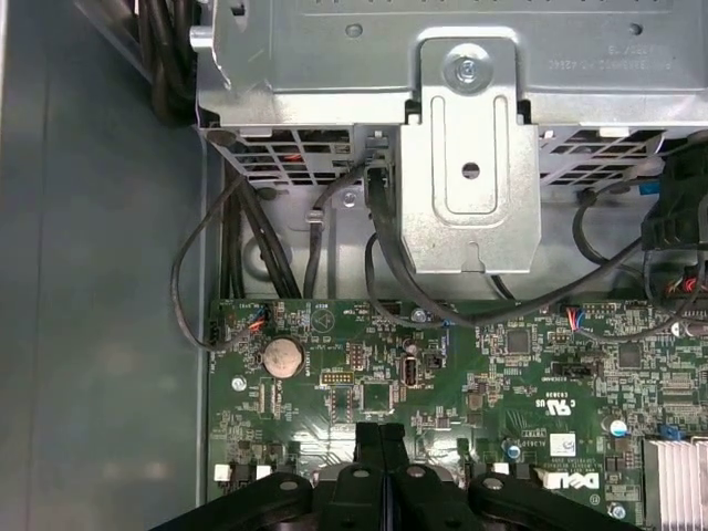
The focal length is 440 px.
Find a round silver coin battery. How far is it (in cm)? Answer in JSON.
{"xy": [282, 356], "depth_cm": 22.4}
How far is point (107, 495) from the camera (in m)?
0.14
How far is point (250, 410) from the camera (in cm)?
22.9
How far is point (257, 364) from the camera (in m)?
0.23
